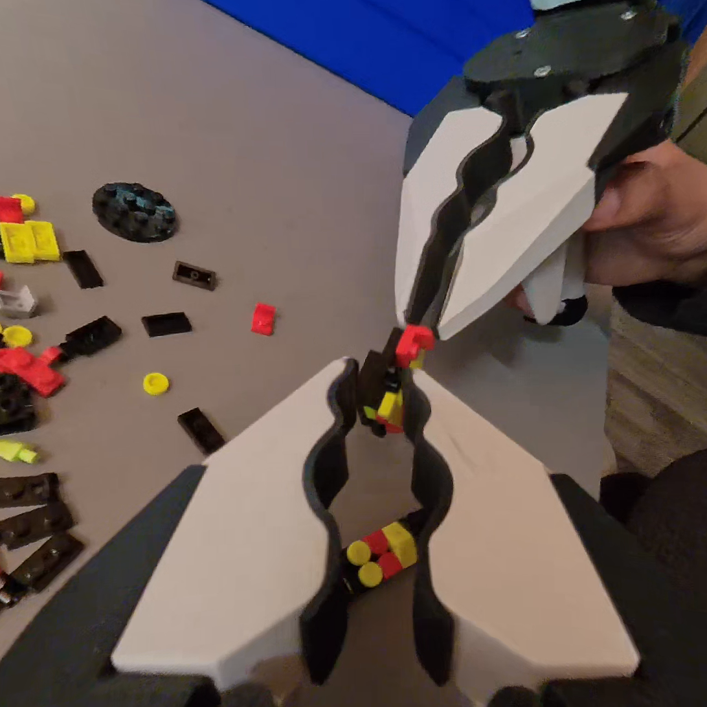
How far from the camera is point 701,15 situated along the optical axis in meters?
1.715

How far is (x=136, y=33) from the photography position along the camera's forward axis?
0.324 metres

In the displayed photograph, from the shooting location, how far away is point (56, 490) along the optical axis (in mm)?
153

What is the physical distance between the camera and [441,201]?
0.168 meters

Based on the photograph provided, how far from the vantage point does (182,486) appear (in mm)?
92

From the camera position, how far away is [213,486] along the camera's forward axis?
0.091 metres

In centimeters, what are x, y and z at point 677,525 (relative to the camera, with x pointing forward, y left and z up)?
(21.6, -14.6, -7.9)

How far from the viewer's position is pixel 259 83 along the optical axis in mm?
348

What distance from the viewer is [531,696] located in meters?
0.054

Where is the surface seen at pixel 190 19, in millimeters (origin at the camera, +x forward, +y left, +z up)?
(359, 97, 198)

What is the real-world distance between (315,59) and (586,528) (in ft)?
1.292

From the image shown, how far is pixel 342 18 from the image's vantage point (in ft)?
1.220

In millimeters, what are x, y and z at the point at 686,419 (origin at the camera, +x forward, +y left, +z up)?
(1716, -1158, -244)
